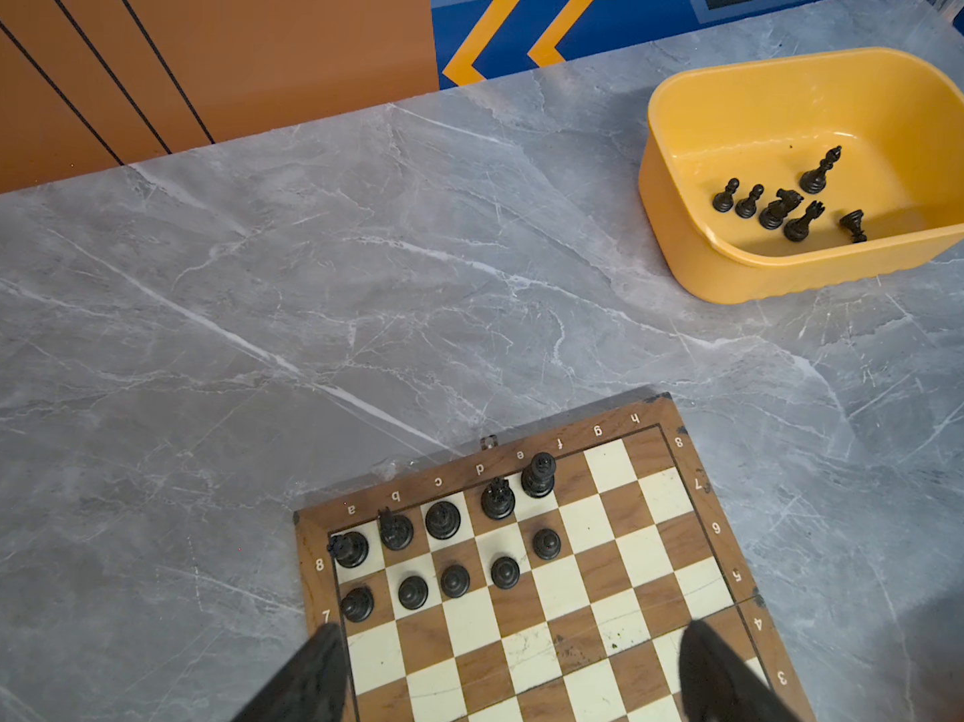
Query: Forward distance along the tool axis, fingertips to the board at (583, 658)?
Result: 0.091 metres more.
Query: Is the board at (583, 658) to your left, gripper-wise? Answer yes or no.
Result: no
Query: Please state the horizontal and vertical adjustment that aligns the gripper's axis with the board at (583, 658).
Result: The gripper should go 0.038 metres right and 0.137 metres down.
